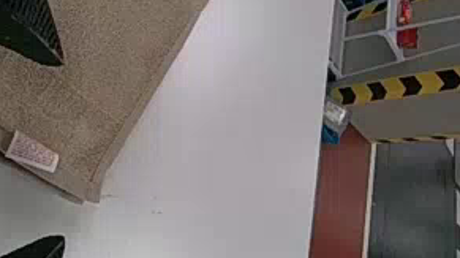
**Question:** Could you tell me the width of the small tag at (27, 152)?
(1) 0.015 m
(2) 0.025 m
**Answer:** 1

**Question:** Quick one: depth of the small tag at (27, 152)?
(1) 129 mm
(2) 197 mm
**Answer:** 2

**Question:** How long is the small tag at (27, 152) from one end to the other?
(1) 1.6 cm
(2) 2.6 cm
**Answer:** 2

